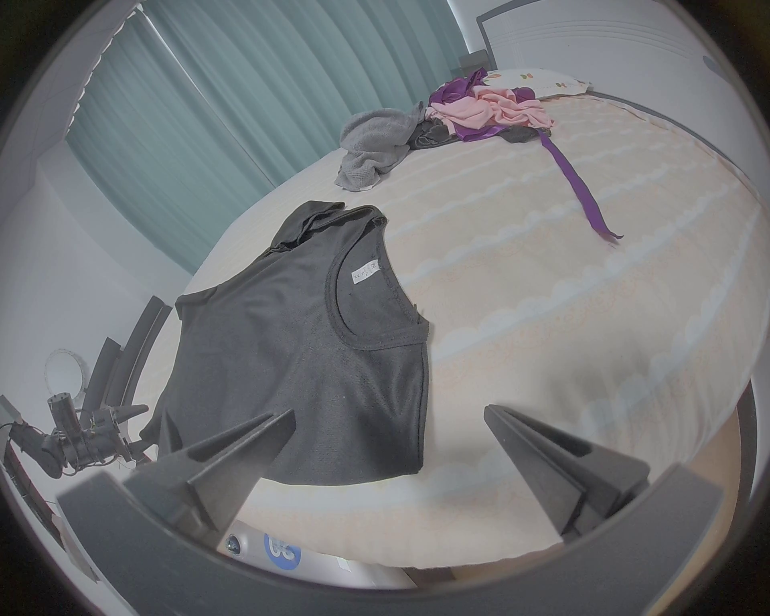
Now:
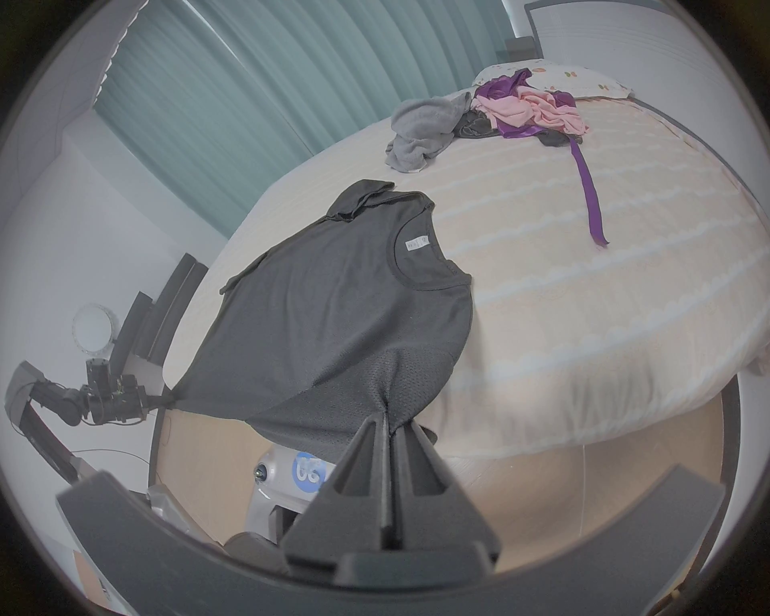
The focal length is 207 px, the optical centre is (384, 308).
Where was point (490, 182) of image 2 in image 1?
[454, 186]
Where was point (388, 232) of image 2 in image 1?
[331, 260]
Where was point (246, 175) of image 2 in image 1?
[209, 212]
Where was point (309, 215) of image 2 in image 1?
[257, 249]
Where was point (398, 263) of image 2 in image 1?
[338, 303]
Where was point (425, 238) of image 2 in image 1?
[375, 263]
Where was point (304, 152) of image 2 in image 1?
[266, 185]
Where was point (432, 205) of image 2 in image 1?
[384, 220]
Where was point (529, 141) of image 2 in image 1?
[492, 141]
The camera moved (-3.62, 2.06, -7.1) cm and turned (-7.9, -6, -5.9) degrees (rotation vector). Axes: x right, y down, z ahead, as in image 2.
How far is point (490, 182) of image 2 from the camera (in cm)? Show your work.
In image 1: (454, 186)
Lens distortion: too large to triangulate
Estimated depth ≈ 27.8 cm
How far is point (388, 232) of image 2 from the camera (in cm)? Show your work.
In image 1: (331, 260)
Lens distortion: small
Without the rotation = (331, 260) rotated by (7.9, 6, 5.9) degrees = (359, 226)
Shift in x = 359 - 388 = -29 px
Pixels from centre = 359 - 384 = -25 px
Depth = (focal length × move right - pixels from centre × move ahead) / shift = (207 × (-3.62) - (-25) × (-7.1)) / (-29) = (-749.34 - 177.5) / (-29) = -926.84 / (-29) = 32.0 cm
